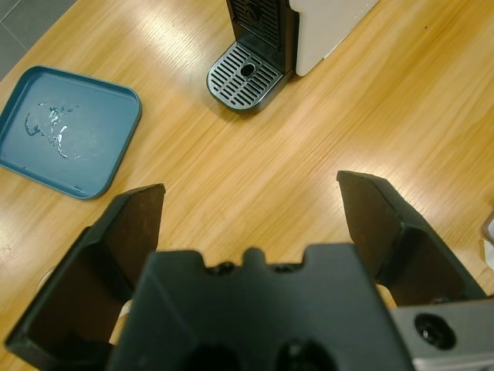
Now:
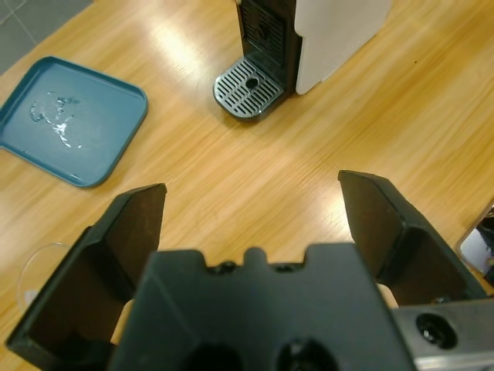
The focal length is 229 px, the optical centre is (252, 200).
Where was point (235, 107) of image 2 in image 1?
[232, 98]
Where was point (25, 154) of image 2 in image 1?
[26, 170]
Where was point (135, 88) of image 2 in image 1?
[126, 90]
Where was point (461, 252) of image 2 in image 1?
[489, 233]
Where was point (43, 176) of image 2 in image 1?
[46, 191]
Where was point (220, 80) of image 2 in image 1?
[213, 71]
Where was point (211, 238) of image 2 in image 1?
[220, 240]
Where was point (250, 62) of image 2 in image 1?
[244, 48]
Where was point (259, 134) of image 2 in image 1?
[260, 125]
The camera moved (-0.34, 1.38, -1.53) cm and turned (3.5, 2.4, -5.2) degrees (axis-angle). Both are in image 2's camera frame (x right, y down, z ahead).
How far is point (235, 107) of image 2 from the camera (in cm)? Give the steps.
Match in image 1: (232, 98)
Lens distortion: small
With the camera's turn undone = (232, 98) rotated by (-3.5, -2.4, 5.2) degrees = (231, 112)
Shift in y = 112 - 107 = 5 px, too small to triangulate
Depth by eye ≈ 30.9 cm
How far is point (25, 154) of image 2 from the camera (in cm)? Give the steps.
Match in image 1: (26, 170)
Lens distortion: small
With the camera's turn undone = (26, 170) rotated by (-3.5, -2.4, 5.2) degrees = (12, 162)
Shift in x = 12 - 25 = -13 px
Pixels from centre = 12 - 252 = -240 px
Depth = (focal length × move right - pixels from centre × move ahead) / shift = (229 × (-0.34) - (-240) × (-1.53)) / (-13) = (-77.86 - 367.2) / (-13) = -445.06 / (-13) = 34.2 cm
